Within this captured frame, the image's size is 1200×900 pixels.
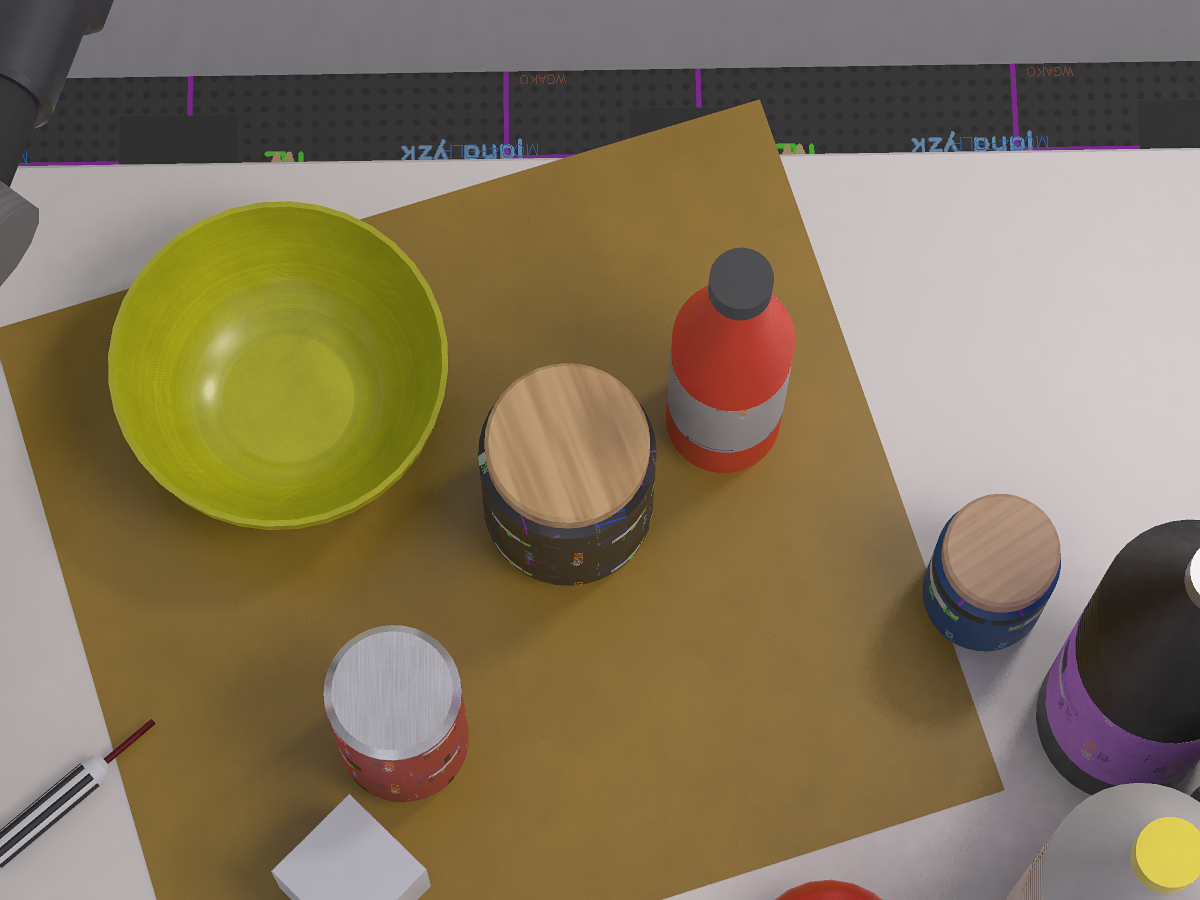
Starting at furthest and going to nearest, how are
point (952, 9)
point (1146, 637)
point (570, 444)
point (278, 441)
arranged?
point (952, 9) > point (278, 441) > point (570, 444) > point (1146, 637)

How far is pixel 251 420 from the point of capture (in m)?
1.89

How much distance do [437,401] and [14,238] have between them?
235 millimetres

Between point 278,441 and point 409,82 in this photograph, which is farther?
point 409,82

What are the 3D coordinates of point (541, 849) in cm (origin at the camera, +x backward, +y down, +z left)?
(-183.6, 20.2, 3.0)

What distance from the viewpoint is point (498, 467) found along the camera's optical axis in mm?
1763

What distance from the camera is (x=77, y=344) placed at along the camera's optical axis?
1.91 meters

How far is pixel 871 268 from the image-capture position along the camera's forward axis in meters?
1.92

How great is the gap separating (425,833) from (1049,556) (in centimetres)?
34.5

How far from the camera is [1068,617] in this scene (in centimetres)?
187.1

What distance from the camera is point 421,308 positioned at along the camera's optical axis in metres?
1.86

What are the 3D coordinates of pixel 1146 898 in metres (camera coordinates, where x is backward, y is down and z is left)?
(-1.547, 0.191, -0.233)

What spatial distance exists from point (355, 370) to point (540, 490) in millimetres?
182

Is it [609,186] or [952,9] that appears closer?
[609,186]

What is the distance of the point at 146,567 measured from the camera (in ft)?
6.15

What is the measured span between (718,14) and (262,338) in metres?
0.71

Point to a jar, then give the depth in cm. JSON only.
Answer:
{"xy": [992, 572], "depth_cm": 177.8}

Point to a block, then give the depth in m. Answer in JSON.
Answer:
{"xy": [351, 861], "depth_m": 1.780}

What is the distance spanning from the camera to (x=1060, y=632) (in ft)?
6.13
